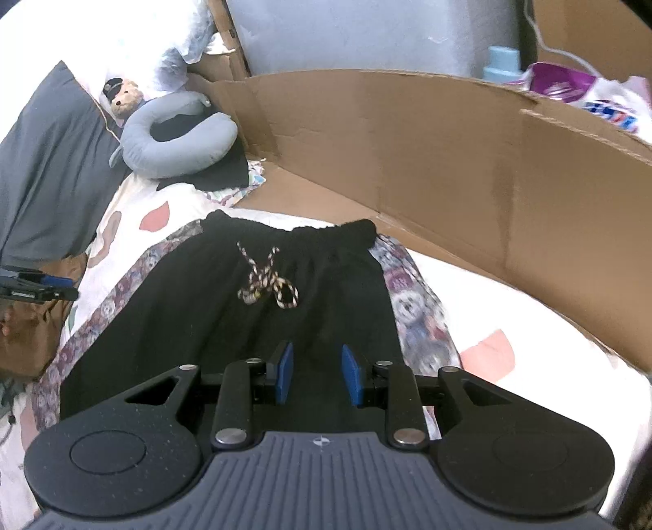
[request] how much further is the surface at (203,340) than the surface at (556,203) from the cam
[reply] 13.4 cm
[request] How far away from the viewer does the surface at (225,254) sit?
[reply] 39.6 cm
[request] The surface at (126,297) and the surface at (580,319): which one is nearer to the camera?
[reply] the surface at (580,319)
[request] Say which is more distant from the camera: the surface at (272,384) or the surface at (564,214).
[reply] the surface at (564,214)
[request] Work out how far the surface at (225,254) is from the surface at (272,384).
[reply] 33.3 cm
